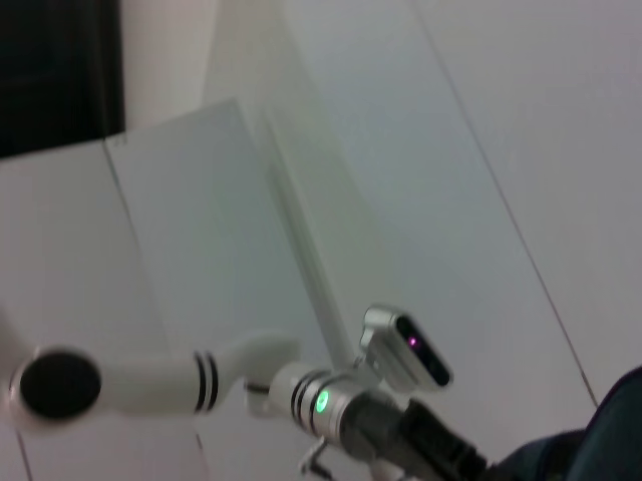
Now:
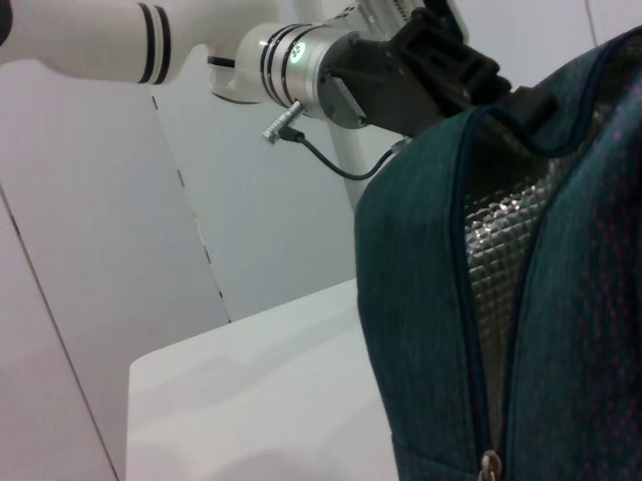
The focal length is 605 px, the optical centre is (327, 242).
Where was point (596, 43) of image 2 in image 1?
[569, 335]
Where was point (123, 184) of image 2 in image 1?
[154, 457]
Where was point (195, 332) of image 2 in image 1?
out of view
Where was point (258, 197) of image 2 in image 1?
[283, 461]
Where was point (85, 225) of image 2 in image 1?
out of view
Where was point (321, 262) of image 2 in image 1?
out of view
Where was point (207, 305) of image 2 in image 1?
out of view
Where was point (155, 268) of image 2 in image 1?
out of view
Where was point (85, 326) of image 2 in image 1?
out of view
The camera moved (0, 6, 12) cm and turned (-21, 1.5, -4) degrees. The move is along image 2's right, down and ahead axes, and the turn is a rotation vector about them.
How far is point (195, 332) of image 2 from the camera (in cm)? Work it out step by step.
In image 1: out of view, so can't triangulate
Estimated depth ≈ 141.2 cm
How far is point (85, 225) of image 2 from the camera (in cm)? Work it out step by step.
In image 1: out of view, so can't triangulate
Estimated depth ≈ 133.7 cm
